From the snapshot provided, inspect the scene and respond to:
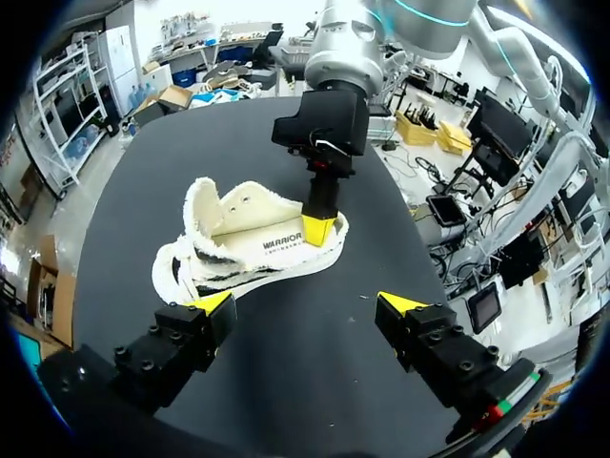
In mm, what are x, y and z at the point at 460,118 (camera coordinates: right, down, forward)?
(3285, -2259, 2909)

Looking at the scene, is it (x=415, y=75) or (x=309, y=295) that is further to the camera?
(x=415, y=75)

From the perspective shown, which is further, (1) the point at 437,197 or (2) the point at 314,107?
(1) the point at 437,197

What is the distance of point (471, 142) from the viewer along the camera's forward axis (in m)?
1.909

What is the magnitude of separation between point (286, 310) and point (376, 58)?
322 millimetres

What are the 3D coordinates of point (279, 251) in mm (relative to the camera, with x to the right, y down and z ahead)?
(-33, 33, 246)

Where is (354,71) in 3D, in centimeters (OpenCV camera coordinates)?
(4.9, -16.1, 16.2)

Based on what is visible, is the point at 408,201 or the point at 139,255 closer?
the point at 139,255

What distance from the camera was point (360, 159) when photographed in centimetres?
40.6

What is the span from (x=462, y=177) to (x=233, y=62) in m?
2.312

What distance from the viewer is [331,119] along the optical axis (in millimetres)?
184

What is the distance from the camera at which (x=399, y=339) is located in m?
0.079

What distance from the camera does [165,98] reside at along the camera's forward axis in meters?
0.839

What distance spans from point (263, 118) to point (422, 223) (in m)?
0.946

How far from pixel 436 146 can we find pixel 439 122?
37.8 centimetres

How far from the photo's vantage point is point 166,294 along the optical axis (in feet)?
0.601

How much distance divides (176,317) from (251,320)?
0.176 metres

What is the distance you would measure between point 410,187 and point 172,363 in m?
1.791

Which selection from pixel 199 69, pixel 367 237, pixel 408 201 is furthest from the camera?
pixel 199 69

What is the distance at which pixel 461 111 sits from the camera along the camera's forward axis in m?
3.362

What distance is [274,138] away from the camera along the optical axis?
0.736 feet

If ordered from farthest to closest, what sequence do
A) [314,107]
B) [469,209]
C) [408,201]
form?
1. [408,201]
2. [469,209]
3. [314,107]

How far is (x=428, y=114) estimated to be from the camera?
1.769 meters
